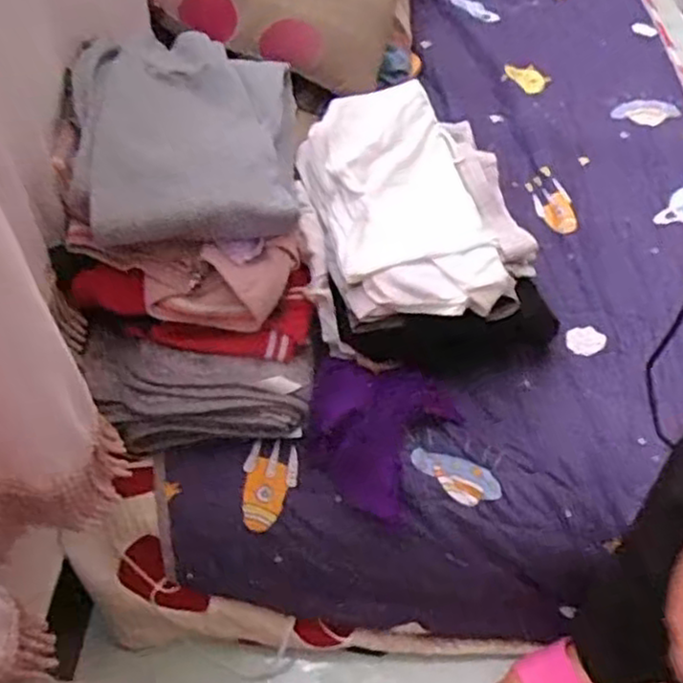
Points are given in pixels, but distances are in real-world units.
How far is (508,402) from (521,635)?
288 millimetres

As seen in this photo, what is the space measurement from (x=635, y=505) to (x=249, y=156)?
0.60 meters

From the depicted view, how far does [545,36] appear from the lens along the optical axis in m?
1.48

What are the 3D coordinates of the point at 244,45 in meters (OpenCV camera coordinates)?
(-0.157, -0.478, 1.156)

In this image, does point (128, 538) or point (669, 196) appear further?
point (669, 196)

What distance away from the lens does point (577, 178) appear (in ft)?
3.89

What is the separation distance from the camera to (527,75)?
4.526 feet

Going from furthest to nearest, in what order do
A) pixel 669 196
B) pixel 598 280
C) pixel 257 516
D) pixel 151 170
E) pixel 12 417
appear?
pixel 669 196
pixel 598 280
pixel 257 516
pixel 151 170
pixel 12 417

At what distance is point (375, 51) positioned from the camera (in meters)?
1.32

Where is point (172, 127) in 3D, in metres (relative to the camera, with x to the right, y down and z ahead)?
(-0.191, -0.242, 0.811)

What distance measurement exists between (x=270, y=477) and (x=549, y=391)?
0.38 meters

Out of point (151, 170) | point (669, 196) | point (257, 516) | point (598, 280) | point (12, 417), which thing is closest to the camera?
point (12, 417)

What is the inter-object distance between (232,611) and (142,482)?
7.63 inches

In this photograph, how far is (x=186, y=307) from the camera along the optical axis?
2.765ft

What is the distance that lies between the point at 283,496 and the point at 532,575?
12.31 inches

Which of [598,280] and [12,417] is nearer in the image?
[12,417]

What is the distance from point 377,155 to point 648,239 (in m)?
0.46

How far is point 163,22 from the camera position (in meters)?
1.13

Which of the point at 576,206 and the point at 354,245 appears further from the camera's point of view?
the point at 576,206

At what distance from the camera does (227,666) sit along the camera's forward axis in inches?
35.87

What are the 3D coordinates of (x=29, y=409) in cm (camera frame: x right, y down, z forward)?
(-27.2, 6.0, 62.3)

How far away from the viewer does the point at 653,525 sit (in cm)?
83.1

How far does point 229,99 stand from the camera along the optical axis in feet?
2.88
